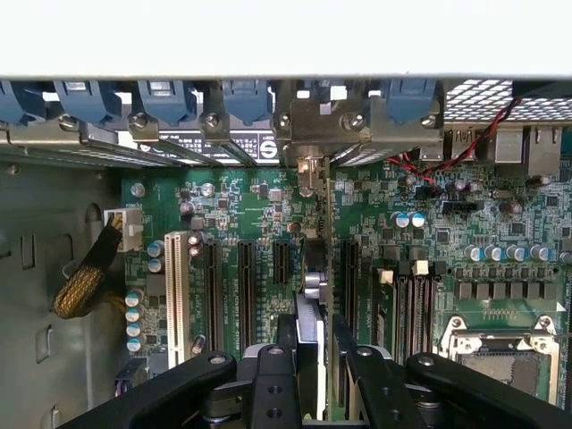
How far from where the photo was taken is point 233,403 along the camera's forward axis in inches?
3.75

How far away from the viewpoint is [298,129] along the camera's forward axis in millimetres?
100

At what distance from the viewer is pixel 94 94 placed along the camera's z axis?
85mm

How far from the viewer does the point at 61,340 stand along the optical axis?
0.17 m

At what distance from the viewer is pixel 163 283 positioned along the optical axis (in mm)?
208

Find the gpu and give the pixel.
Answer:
(308, 278)

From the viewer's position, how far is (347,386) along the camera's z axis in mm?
104

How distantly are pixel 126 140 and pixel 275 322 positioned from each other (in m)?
0.14

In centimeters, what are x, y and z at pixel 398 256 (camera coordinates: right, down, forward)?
(6.7, 2.3, 20.8)

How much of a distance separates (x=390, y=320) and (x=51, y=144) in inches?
7.60

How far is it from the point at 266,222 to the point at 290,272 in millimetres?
33

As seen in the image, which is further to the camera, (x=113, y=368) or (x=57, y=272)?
(x=113, y=368)

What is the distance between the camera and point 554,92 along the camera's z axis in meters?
0.08

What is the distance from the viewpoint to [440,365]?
10.0 centimetres

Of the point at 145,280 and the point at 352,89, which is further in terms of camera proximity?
the point at 145,280

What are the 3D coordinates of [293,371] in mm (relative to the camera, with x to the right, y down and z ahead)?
(2, 41, 95)

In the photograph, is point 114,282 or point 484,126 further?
point 114,282

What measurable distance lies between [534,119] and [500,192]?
0.05 meters
